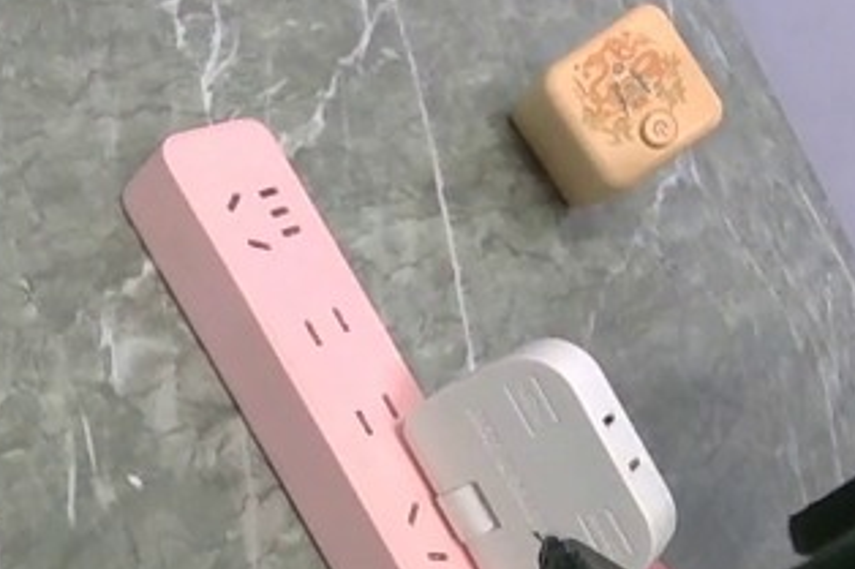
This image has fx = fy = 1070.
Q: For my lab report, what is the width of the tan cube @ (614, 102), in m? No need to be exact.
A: around 0.07 meters
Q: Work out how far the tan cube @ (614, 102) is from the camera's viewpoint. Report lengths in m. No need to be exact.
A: around 0.41 meters
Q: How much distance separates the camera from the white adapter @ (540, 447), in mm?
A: around 268 millimeters
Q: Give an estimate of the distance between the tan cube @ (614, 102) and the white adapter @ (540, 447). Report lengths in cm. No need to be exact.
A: around 20 centimeters
